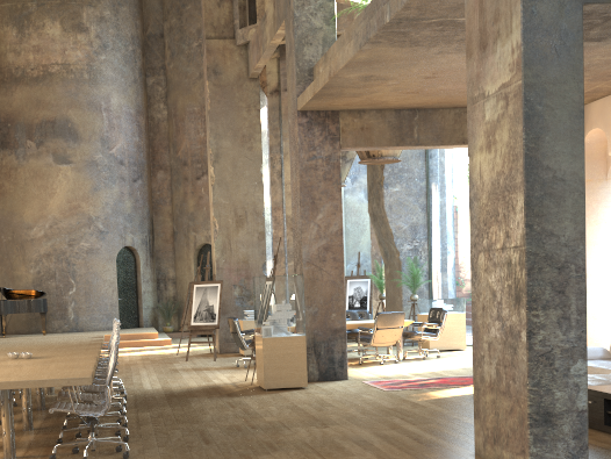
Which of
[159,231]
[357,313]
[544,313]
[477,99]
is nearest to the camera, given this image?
[544,313]

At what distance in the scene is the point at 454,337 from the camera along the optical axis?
1965 cm

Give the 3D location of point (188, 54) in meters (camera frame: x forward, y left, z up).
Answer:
(28.95, 3.23, 4.76)

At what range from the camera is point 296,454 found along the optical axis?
8.44 meters

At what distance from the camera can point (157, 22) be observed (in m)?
30.0

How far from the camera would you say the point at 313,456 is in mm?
8353

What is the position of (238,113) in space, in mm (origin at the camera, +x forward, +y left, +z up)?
(21701, 1398, 2370)

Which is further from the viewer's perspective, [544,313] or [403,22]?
[403,22]

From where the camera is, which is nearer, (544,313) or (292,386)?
(544,313)

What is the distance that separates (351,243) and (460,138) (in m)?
15.5

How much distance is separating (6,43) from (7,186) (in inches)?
146

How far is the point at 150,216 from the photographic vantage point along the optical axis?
2929 cm

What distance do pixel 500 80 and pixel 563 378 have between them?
2182 mm

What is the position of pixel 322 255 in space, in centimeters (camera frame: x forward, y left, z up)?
(1475, -24, -38)

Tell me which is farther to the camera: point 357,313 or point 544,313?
point 357,313

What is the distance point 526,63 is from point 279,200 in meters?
15.7

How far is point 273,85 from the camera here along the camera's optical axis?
75.2ft

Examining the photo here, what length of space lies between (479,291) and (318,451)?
1.94m

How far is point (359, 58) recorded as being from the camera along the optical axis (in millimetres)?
11568

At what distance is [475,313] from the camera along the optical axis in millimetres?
8143

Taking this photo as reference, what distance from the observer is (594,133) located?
607 inches

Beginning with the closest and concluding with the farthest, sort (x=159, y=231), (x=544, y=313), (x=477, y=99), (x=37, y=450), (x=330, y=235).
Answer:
(x=544, y=313) → (x=477, y=99) → (x=37, y=450) → (x=330, y=235) → (x=159, y=231)

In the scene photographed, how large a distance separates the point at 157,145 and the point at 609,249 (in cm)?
1687
